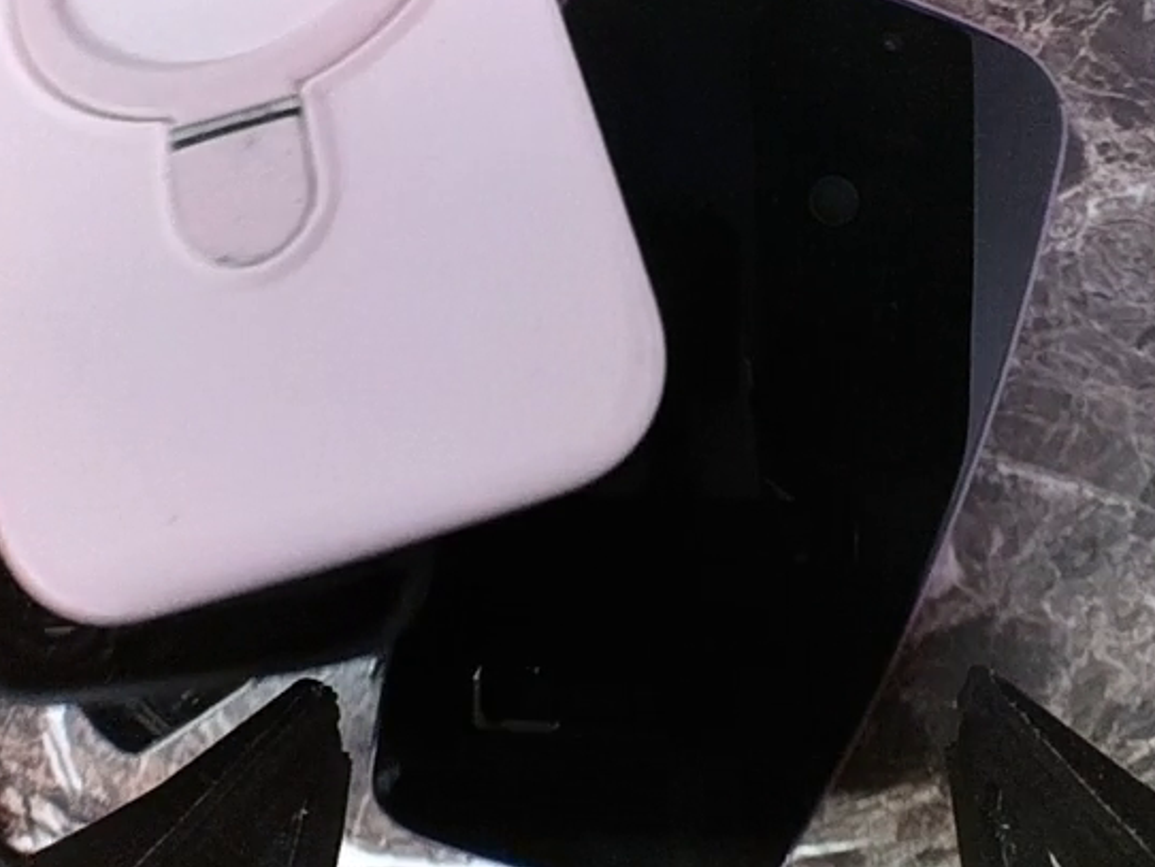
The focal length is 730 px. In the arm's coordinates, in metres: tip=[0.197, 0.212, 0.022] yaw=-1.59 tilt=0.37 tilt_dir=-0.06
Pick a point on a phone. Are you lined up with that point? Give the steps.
Phone: pixel (640, 663)
Going straight down, the gripper lands at: (649, 713)
Offset right in the image ≈ -0.001 m
Offset up in the image ≈ 0.009 m
Image right, in the arm's axes = (cos(yaw), sin(yaw)) = (cos(-1.59), sin(-1.59)) = (-0.019, -1.000)
Image up, in the arm's axes = (-sin(yaw), cos(yaw)) = (1.000, -0.019)
Move = offset right * image right + offset up * image up = -0.001 * (-0.019, -1.000) + 0.009 * (1.000, -0.019) = (0.009, 0.001) m
New position = tip + move = (0.197, 0.212) + (0.009, 0.001) = (0.206, 0.213) m
Distance to move = sqrt(0.009^2 + 0.001^2) = 0.009 m
Lined up (within 0.02 m)? 0.009 < 0.02, so yes
